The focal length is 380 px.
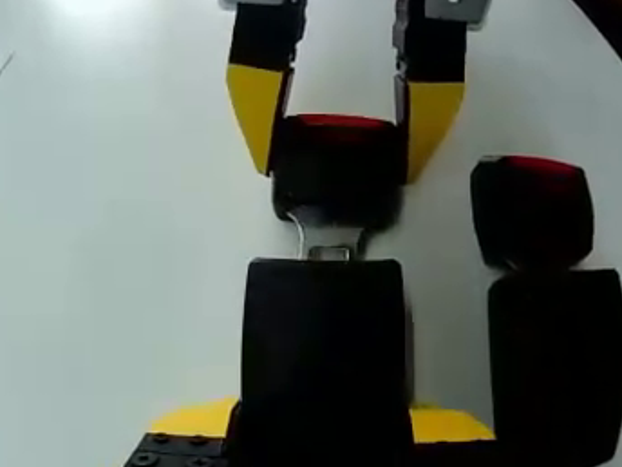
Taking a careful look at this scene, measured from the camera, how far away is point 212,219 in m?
0.16

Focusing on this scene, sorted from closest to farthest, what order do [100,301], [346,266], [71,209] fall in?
[346,266] < [100,301] < [71,209]

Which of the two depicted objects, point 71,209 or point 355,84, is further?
point 355,84

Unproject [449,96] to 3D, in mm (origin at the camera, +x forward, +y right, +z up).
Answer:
(127, 50, 50)

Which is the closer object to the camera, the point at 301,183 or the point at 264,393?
the point at 264,393

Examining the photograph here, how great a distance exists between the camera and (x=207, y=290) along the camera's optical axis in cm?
14.5

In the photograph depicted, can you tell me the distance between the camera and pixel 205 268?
0.491 feet

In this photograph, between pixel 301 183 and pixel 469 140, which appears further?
pixel 469 140

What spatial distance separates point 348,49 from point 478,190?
0.411 ft

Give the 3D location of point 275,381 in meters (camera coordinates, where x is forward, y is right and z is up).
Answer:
(0.098, -0.010, -0.040)

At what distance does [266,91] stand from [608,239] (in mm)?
174

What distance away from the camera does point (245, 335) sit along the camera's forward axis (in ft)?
0.34

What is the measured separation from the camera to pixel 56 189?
17.3cm

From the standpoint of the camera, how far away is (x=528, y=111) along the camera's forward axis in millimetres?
188

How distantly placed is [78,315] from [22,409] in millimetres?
54

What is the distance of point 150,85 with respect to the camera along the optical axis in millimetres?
206

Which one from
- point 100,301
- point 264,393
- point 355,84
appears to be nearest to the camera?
point 264,393

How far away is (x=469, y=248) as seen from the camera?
0.15 m

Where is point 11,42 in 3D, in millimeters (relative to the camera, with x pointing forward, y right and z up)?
(276, -321, 199)

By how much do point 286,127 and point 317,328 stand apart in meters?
0.08

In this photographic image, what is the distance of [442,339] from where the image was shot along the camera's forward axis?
0.13 metres

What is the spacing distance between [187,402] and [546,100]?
0.25 meters

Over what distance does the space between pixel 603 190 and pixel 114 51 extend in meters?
0.33
